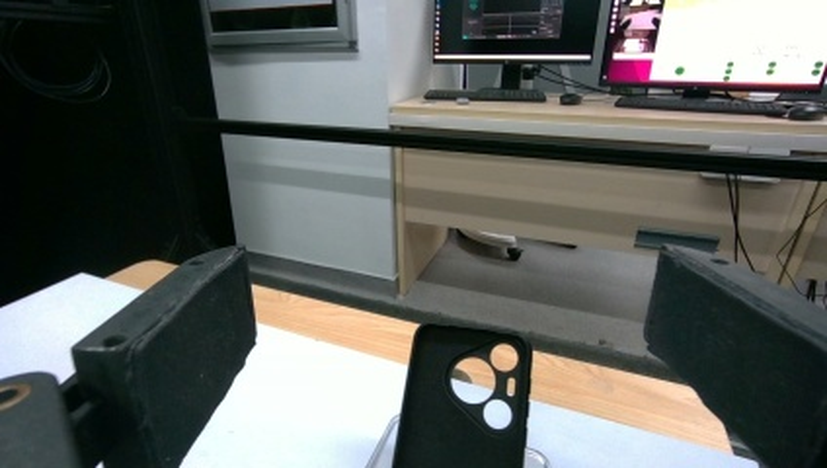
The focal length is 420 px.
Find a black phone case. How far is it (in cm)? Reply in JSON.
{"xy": [445, 437], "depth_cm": 26.3}
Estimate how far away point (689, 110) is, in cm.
125.4
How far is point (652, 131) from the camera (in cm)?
113.8
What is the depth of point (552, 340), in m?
1.451
